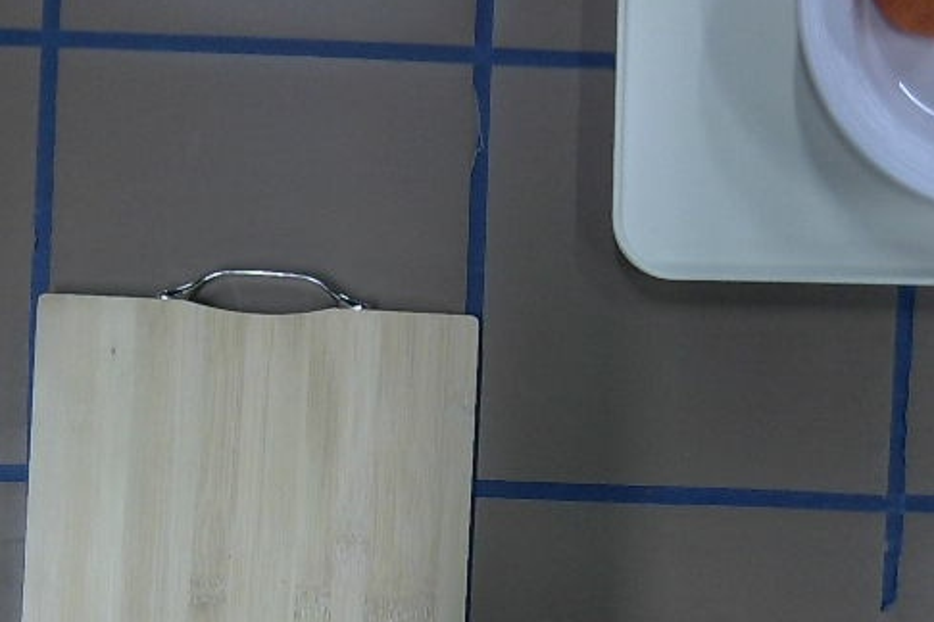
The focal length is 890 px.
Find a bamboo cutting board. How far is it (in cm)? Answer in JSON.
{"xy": [250, 503], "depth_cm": 49.1}
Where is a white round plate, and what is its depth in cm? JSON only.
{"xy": [921, 102], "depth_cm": 49.5}
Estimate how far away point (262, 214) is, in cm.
49.8
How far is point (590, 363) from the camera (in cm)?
49.9
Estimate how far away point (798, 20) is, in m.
0.470
